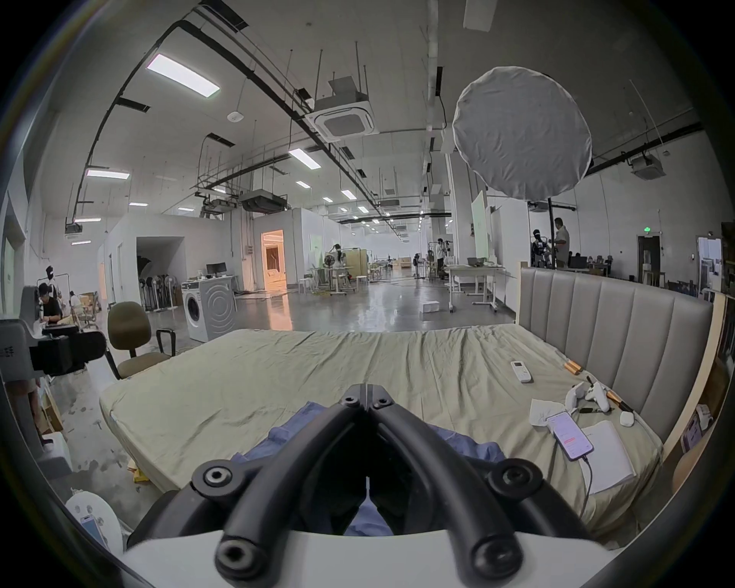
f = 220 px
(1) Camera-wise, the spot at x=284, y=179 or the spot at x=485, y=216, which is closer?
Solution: The spot at x=485, y=216.
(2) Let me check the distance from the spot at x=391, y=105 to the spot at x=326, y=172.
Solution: 3.64 metres.
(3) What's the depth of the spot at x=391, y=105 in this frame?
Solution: 4.43 metres.
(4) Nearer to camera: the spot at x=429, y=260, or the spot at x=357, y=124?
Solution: The spot at x=357, y=124.
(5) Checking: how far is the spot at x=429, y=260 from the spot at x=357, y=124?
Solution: 5.20 metres.
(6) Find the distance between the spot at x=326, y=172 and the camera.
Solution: 7.29 metres.
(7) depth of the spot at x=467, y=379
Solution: 0.67 metres.
